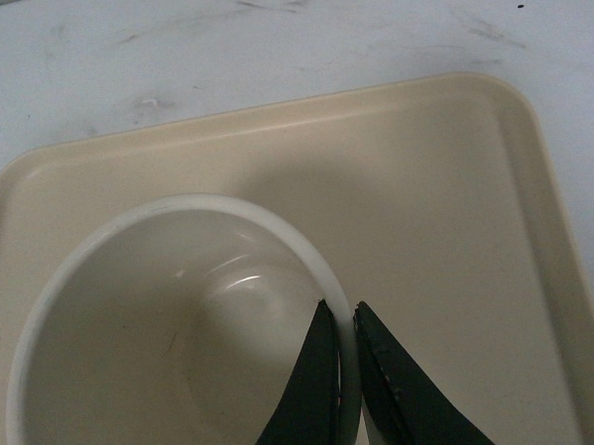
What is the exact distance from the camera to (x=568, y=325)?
0.158 metres

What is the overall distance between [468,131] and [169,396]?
18.0cm

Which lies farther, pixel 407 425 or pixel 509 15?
pixel 509 15

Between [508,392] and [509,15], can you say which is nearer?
[508,392]

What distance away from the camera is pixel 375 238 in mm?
187

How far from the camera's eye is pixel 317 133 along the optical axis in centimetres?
21.0

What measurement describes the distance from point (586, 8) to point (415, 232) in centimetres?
15.4

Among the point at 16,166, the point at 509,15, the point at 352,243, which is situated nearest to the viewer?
the point at 352,243

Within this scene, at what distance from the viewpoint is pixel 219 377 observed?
0.519 ft

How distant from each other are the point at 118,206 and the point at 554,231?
0.218 meters

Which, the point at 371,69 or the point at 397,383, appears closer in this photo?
the point at 397,383

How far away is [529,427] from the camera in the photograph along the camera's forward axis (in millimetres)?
151

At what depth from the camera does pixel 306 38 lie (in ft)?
0.779

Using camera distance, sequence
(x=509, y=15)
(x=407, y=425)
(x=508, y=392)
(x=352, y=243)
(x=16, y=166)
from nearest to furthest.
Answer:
(x=407, y=425) → (x=508, y=392) → (x=352, y=243) → (x=509, y=15) → (x=16, y=166)

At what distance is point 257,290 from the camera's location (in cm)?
16.1

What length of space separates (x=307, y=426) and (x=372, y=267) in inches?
4.92

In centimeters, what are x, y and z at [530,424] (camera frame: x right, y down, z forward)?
(9.0, 7.8, 15.2)

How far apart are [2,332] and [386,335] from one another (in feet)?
0.727

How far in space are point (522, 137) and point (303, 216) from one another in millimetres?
110

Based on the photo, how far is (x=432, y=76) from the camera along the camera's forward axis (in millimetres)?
198

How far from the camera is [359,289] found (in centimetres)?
18.0

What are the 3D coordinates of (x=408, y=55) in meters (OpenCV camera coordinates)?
(0.062, -0.093, 0.219)

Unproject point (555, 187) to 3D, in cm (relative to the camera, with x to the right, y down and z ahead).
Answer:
(11.6, -1.6, 17.6)
